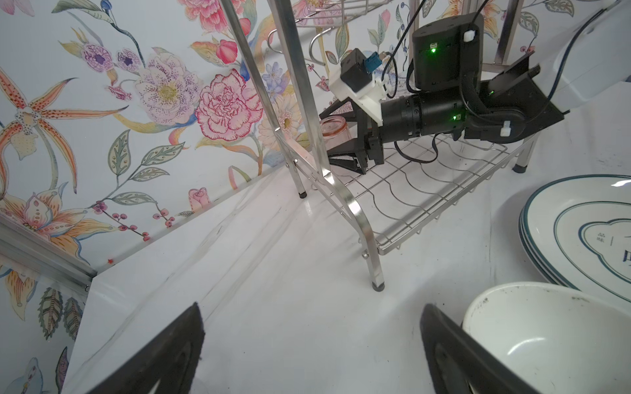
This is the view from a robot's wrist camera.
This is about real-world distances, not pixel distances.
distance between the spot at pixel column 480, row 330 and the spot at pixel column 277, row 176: 44.7 centimetres
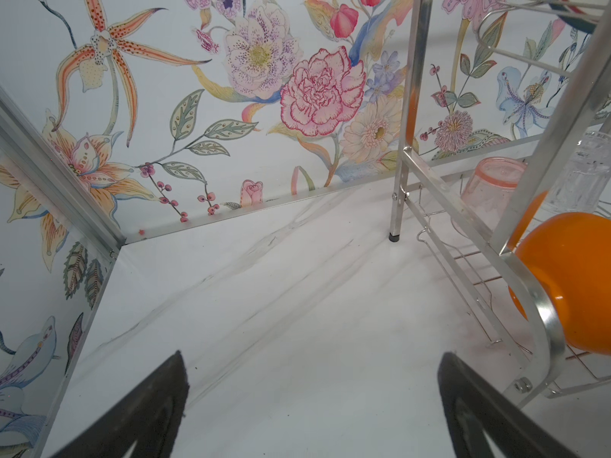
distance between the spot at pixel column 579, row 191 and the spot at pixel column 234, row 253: 45.8 centimetres
